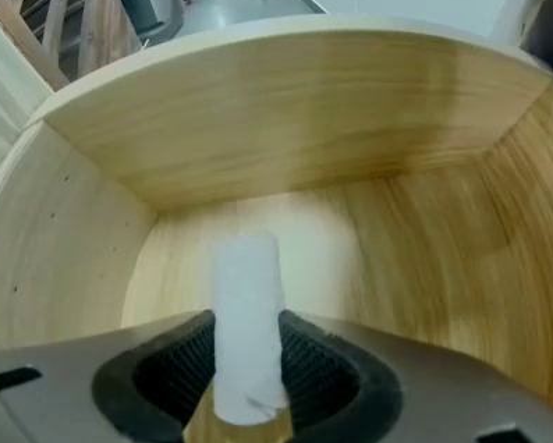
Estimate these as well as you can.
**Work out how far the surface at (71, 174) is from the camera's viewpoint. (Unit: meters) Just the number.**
0.067

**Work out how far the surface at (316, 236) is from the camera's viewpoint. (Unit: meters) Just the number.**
0.130

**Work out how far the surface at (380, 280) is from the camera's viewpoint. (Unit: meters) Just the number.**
0.118

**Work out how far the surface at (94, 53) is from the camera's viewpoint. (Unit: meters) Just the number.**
0.580

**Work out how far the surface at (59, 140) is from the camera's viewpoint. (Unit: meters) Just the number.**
0.056

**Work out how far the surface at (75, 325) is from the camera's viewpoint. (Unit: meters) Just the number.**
0.077

